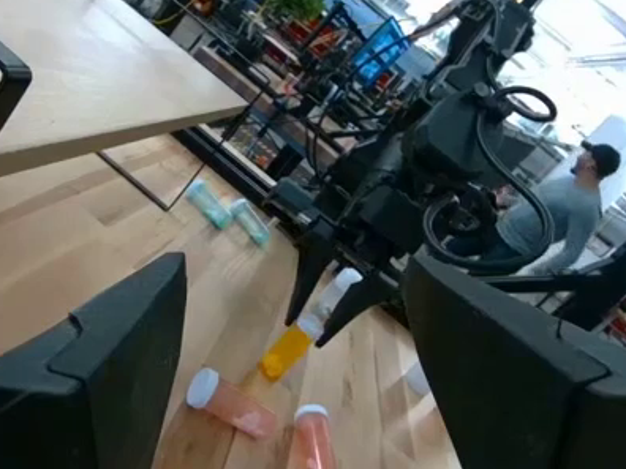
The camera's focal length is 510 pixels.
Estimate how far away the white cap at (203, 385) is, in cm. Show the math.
Real size ≈ 2.6 cm
Opposite edges: (193, 406), (212, 369)
Apparent size = √((212 - 193)² + (406 - 369)²) = 42 px
Distance from the camera = focal length · real size / apparent size = 510 · 2.6 / 42 = 31.6 cm
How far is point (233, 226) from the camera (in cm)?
63.9
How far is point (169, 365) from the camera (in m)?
0.09
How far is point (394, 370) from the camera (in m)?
0.61
